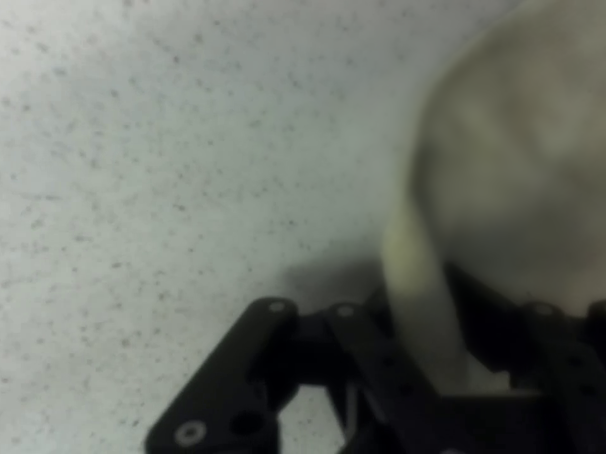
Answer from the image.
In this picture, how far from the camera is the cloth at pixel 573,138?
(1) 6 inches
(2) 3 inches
(1) 6 inches
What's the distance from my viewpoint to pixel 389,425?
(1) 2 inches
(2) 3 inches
(2) 3 inches
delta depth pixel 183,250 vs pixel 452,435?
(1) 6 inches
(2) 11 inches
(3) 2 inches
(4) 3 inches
(4) 3 inches
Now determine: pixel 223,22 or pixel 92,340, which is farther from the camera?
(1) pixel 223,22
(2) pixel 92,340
(2) pixel 92,340
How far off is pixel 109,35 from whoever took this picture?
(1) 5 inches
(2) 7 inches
(1) 5 inches
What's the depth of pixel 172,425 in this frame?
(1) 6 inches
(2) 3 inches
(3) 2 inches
(2) 3 inches
